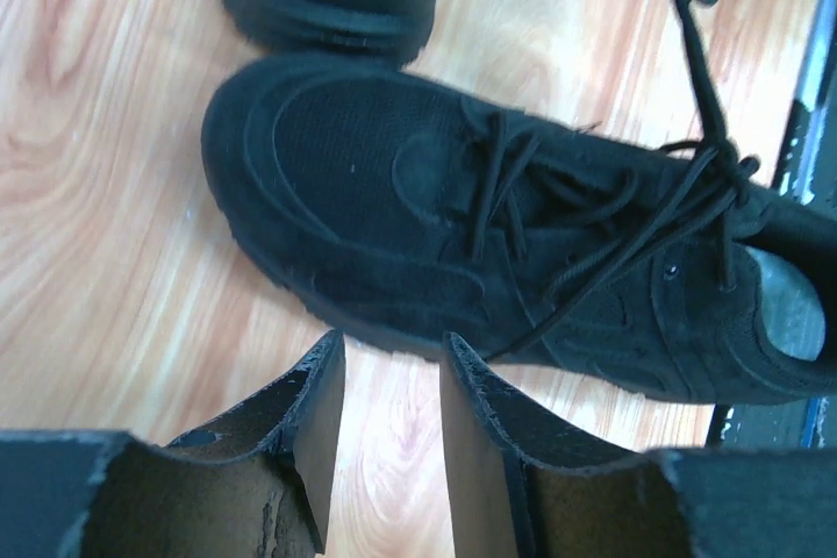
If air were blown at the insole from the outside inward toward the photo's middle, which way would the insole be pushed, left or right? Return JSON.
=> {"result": "left"}
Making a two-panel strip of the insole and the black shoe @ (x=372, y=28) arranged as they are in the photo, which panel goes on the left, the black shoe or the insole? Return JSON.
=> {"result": "the black shoe"}
